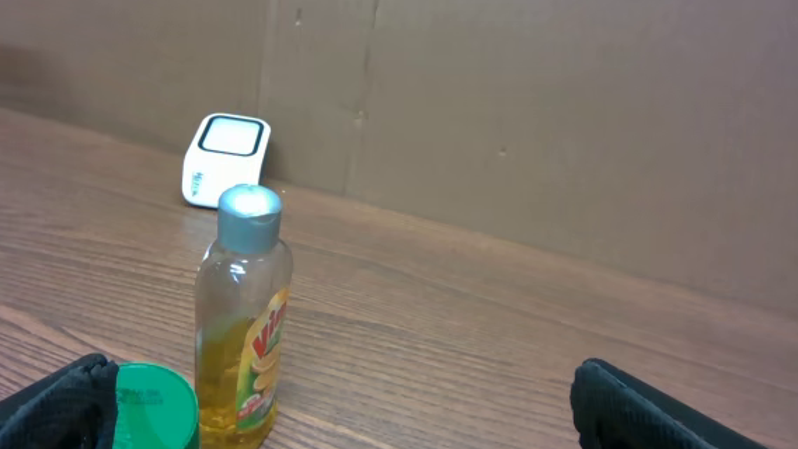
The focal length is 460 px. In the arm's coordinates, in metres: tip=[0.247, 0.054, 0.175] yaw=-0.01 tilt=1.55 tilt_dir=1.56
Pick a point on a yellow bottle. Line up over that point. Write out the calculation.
Yellow bottle: at (248, 264)
Going straight down, the gripper lands: below the image
Offset right in the image: about -0.044 m
Offset up in the image: about 0.119 m
Image right, in the arm's axes = (cos(yaw), sin(yaw)) = (cos(-0.01), sin(-0.01)) = (1.000, -0.010)
Image up, in the arm's axes = (-sin(yaw), cos(yaw)) = (0.010, 1.000)
Move = offset right * image right + offset up * image up = -0.044 * (1.000, -0.010) + 0.119 * (0.010, 1.000) = (-0.043, 0.119) m
Goal = tip + move = (0.247, 0.054) + (-0.043, 0.119) = (0.204, 0.173) m
Distance to move = sqrt((-0.043)^2 + 0.119^2) = 0.127 m
Lined up already (within 0.02 m)? 0.127 >= 0.02, so no
